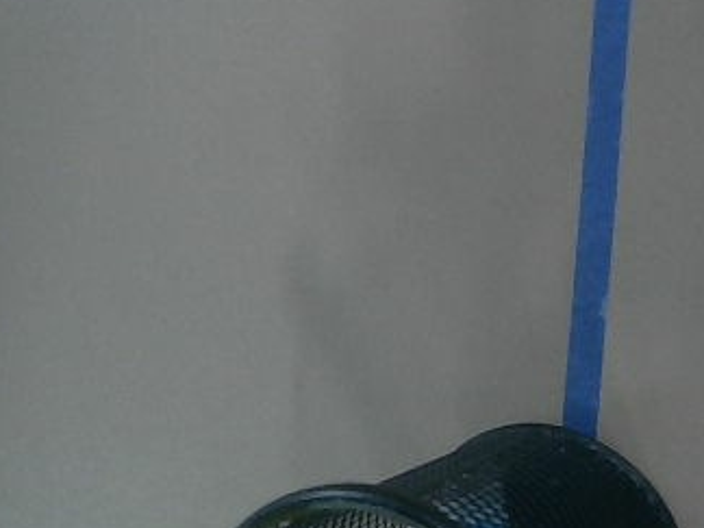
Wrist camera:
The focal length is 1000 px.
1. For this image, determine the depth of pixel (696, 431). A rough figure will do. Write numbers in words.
Twenty-six centimetres
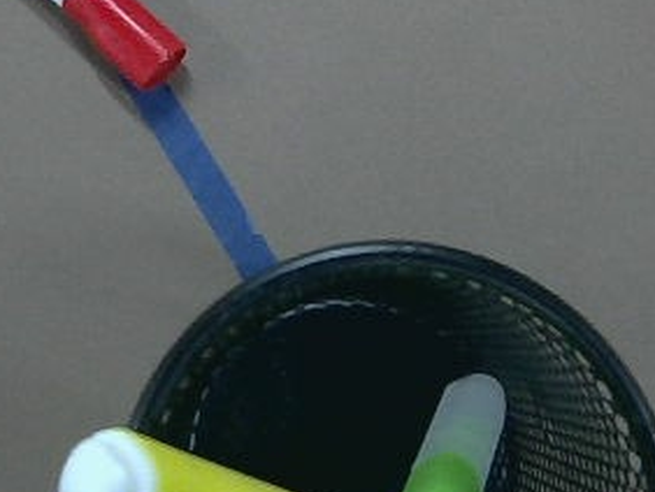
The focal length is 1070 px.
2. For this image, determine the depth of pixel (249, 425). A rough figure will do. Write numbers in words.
Twenty-seven centimetres
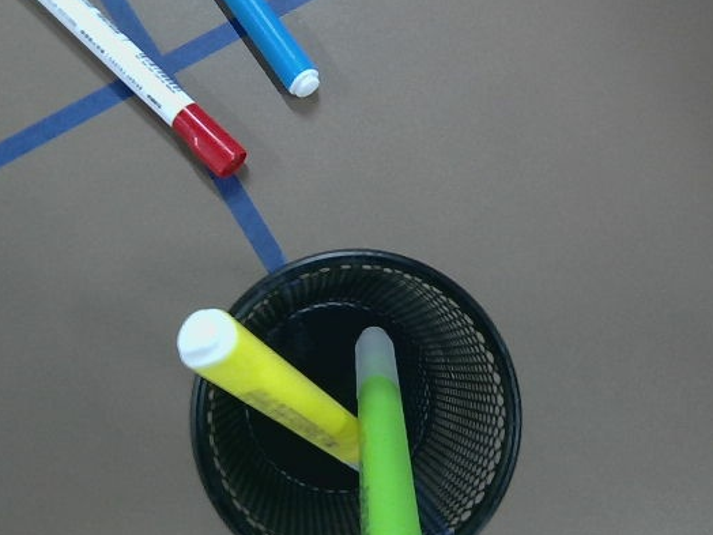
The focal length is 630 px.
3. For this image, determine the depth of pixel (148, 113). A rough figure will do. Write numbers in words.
Twenty-eight centimetres
